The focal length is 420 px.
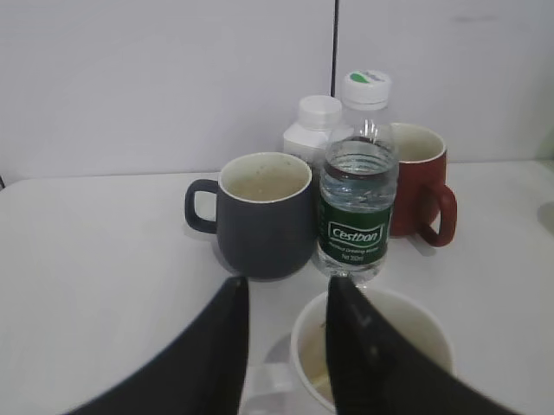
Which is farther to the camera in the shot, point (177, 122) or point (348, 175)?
point (177, 122)

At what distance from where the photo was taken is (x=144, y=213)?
45.3 cm

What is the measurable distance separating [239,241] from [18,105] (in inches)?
12.10

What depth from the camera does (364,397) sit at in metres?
0.075

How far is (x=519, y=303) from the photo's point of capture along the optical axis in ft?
1.113

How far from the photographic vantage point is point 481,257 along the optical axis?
38.5cm

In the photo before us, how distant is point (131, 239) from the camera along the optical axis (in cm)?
41.7

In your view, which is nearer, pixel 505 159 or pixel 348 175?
pixel 348 175

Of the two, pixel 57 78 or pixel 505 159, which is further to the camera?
pixel 505 159

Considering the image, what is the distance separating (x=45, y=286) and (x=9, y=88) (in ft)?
0.739

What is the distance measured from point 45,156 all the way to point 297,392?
427mm

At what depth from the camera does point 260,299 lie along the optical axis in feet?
1.143

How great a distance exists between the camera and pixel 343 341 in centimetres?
9.5

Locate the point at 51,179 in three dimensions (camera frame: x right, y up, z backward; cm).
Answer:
(-27.0, 1.6, -51.3)

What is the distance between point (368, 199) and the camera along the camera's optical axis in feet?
1.026

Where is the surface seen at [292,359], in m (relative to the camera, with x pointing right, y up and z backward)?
(0.007, -0.081, -0.208)

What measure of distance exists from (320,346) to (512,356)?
5.87 inches
